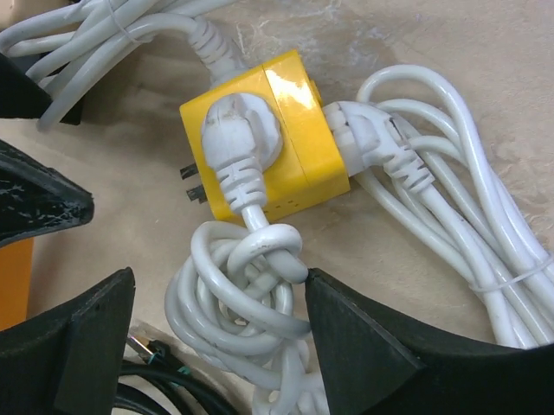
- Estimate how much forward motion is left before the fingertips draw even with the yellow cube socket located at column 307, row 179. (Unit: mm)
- 30mm.
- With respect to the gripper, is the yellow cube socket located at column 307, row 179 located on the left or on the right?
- Right.
